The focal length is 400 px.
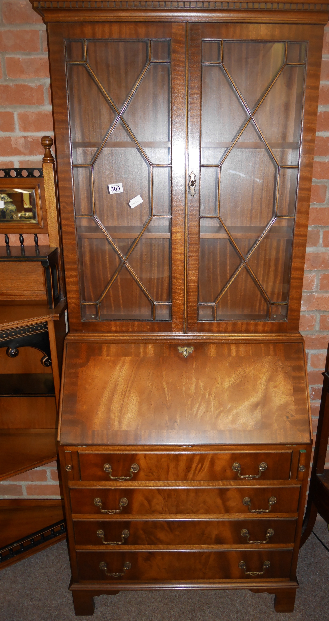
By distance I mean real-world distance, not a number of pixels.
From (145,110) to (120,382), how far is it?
923 millimetres

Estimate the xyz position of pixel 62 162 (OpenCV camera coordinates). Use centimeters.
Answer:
(-33, -48, 130)

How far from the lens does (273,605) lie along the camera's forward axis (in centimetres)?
159

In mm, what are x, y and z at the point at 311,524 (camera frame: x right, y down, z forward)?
(670, 975, 1804)

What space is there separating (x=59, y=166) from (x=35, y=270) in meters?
0.44

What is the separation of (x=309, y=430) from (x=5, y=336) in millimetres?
1089

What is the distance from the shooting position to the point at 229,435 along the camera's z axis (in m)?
1.34

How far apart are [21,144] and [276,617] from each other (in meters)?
2.11

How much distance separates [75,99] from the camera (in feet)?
4.24

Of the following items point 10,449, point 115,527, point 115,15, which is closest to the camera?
point 115,15

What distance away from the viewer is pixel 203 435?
1.34 metres

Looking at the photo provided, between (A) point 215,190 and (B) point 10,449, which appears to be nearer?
(A) point 215,190

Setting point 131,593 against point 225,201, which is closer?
point 225,201

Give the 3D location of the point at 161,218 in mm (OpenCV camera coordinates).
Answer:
(-10, -321, 1388)

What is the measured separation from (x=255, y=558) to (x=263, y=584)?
0.43ft

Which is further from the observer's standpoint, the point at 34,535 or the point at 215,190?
the point at 34,535

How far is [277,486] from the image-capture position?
1402mm

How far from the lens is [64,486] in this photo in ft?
4.63

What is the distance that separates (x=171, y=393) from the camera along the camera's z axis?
139 centimetres

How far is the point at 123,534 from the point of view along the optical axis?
1.44 meters

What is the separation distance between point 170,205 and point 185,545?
123cm

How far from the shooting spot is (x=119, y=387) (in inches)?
55.2

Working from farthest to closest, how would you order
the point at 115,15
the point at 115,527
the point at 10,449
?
1. the point at 10,449
2. the point at 115,527
3. the point at 115,15
